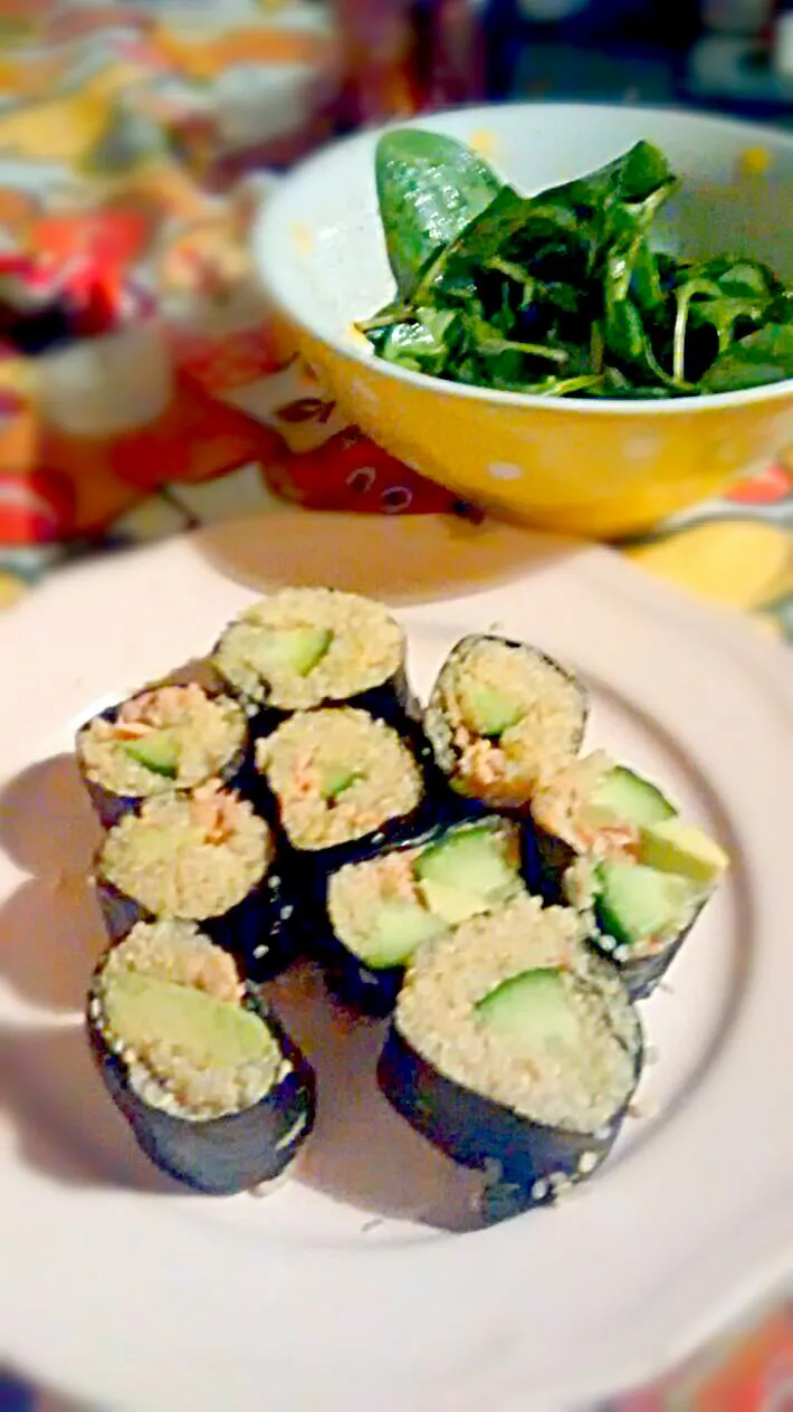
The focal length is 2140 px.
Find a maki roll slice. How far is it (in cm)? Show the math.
Location: (514, 1052)
Endpoints: (499, 910), (528, 1208)
Span in pixels = √((528 - 499)² + (1208 - 910)²) = 299 px
True span ≈ 5.5 cm
Distance = focal length × true span / span in pixels = 2140 × 5.5 / 299 = 39.4 cm
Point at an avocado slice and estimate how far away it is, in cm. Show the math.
Location: (185, 1022)
Endpoints: (103, 995), (278, 1052)
Span in pixels = √((278 - 103)² + (1052 - 995)²) = 184 px
True span ≈ 3.4 cm
Distance = focal length × true span / span in pixels = 2140 × 3.4 / 184 = 39.5 cm
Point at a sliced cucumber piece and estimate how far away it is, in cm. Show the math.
Location: (532, 1010)
Endpoints: (480, 1000), (577, 1020)
Span in pixels = √((577 - 480)² + (1020 - 1000)²) = 99 px
True span ≈ 1.9 cm
Distance = focal length × true span / span in pixels = 2140 × 1.9 / 99 = 41.1 cm
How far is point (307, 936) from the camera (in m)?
0.438
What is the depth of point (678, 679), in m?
0.487
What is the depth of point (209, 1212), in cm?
39.9
